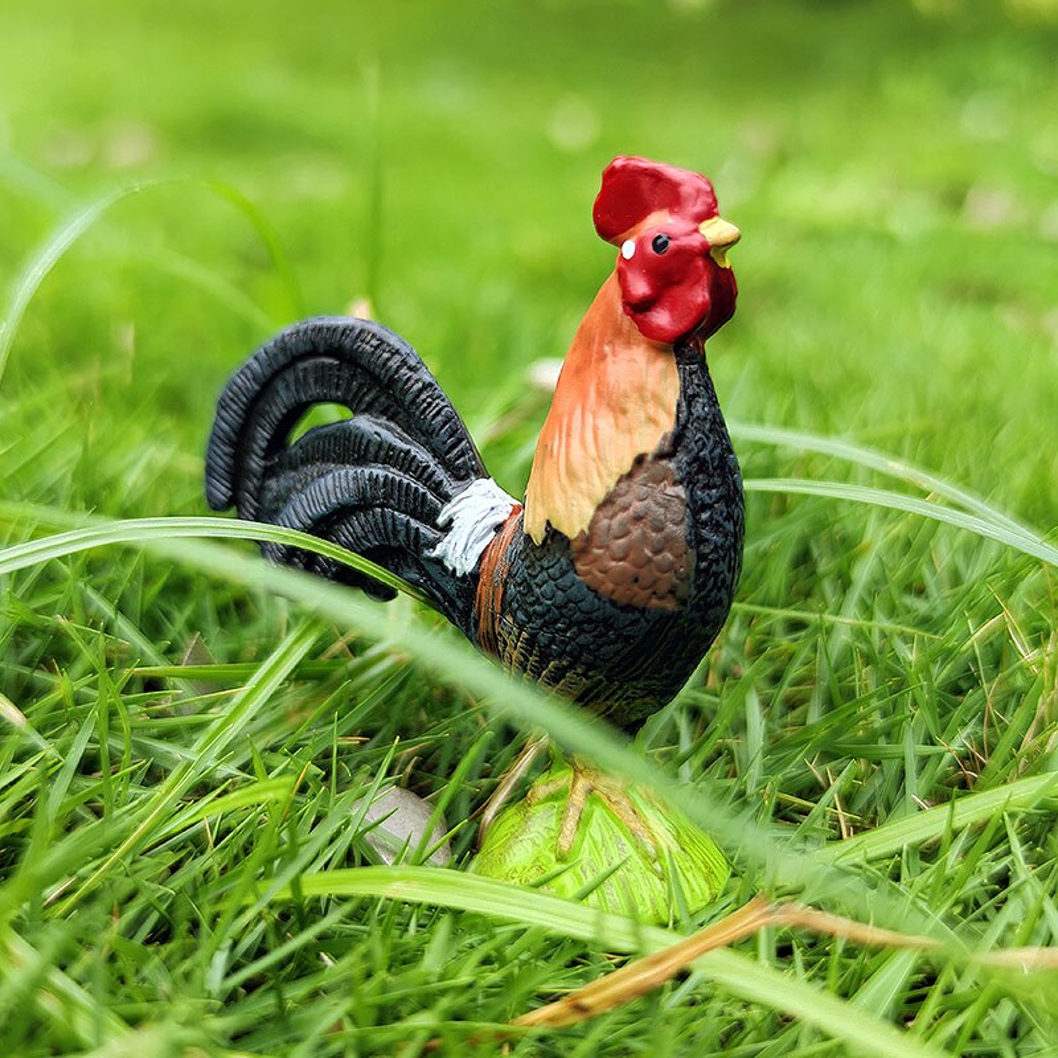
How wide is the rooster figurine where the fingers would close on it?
~6 centimetres
